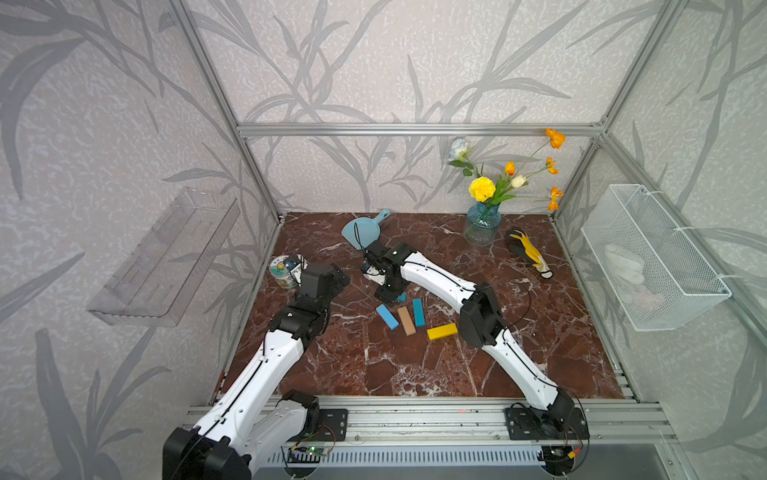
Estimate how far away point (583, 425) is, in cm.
74.6
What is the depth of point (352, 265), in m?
1.08
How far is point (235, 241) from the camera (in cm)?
99.7
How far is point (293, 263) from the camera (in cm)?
69.7
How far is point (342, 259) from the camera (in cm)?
109.6
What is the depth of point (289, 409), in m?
0.61
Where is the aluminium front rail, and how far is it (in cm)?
(426, 421), 76.7 cm
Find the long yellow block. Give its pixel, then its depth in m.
(434, 333), 0.911 m
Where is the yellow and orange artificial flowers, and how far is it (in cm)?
(489, 183), 88.7 cm
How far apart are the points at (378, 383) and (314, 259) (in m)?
0.50
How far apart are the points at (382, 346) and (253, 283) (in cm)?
55.2
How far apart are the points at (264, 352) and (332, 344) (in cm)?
41.4
